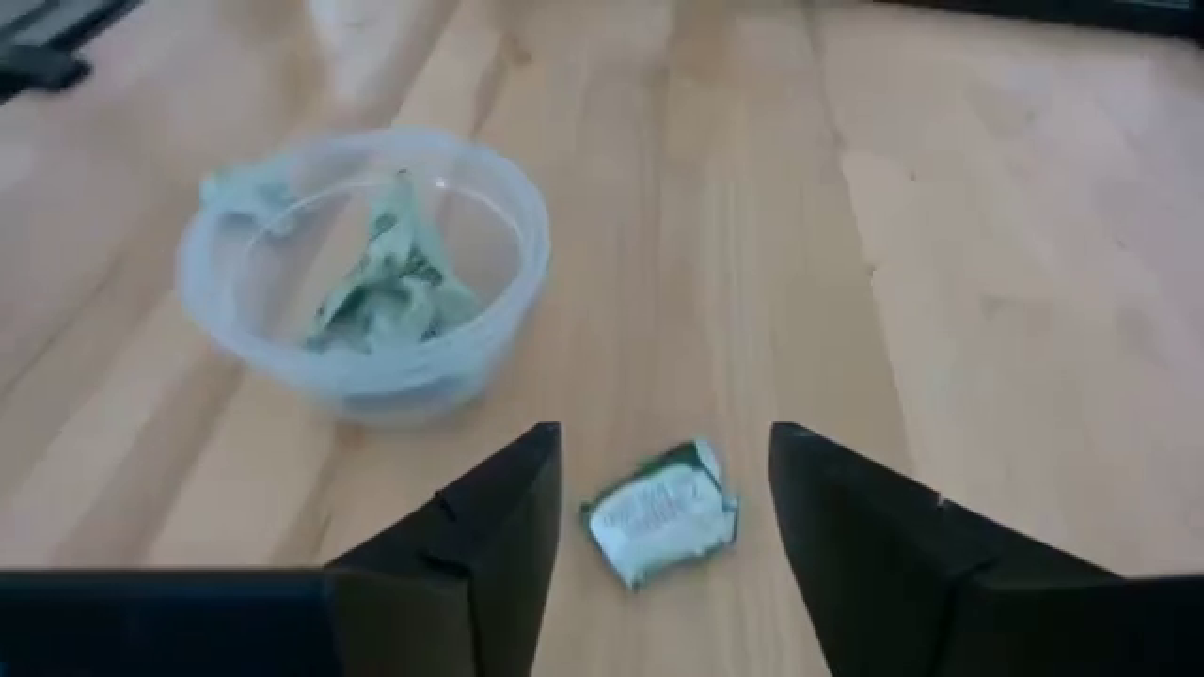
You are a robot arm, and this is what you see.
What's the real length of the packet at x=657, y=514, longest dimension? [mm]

44 millimeters.

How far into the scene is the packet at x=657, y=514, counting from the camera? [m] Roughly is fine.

0.18 meters.

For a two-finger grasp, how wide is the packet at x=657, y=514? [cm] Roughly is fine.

3 centimeters.

